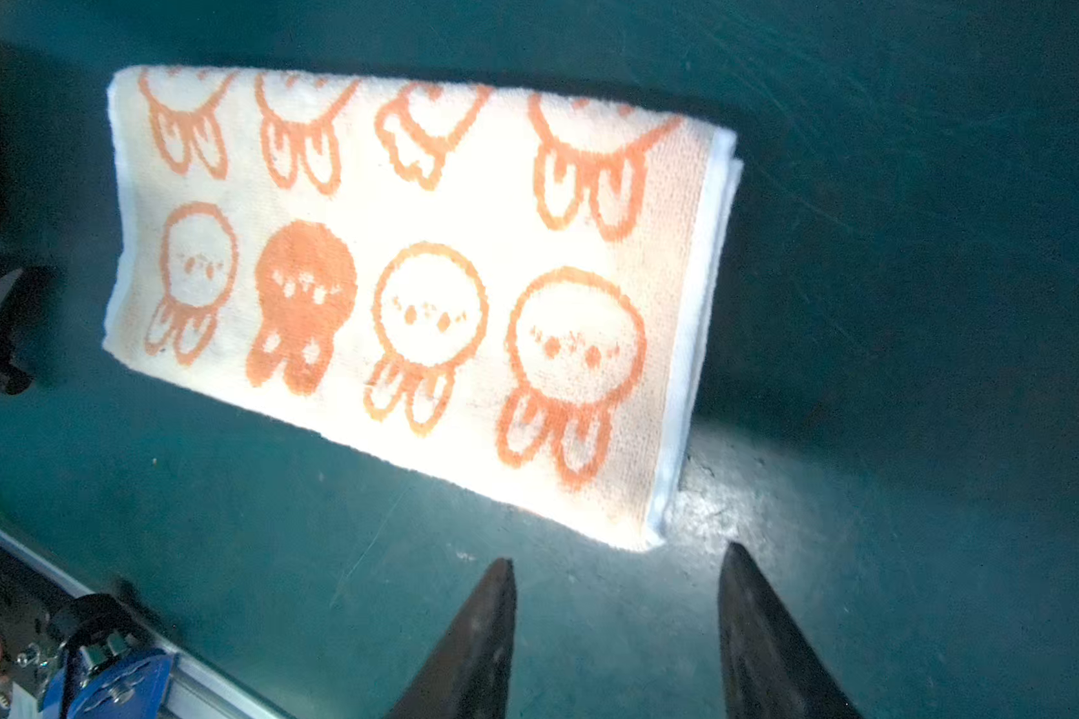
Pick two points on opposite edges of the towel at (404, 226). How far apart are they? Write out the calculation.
Real span ≈ 12.9 cm
Opposite edges: (360, 449), (433, 83)
Span in pixels = √((433 - 360)² + (449 - 83)²) = 373 px
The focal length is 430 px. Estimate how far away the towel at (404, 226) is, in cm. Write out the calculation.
Distance from the camera = focal length · real span / span in pixels = 430 · 12.9 / 373 = 14.9 cm
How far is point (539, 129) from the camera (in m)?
0.135
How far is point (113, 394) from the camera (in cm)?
24.1
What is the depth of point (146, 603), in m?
0.251
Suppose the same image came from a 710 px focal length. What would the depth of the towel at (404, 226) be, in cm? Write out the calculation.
Distance from the camera = focal length · real span / span in pixels = 710 · 12.9 / 373 = 24.6 cm
